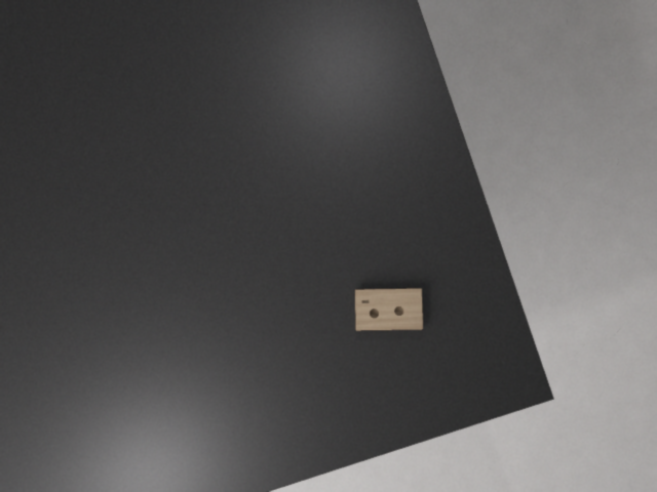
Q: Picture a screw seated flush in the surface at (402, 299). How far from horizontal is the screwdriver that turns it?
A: 90°
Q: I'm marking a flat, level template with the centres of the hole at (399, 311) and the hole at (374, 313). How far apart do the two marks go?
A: 3.6 cm
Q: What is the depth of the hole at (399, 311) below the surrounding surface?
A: 1.0 cm
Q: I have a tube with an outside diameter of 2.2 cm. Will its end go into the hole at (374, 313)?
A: no
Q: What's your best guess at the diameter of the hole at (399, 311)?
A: 1.4 cm
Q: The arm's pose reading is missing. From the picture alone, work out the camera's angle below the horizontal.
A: 84°
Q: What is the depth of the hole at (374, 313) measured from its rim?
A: 1.1 cm
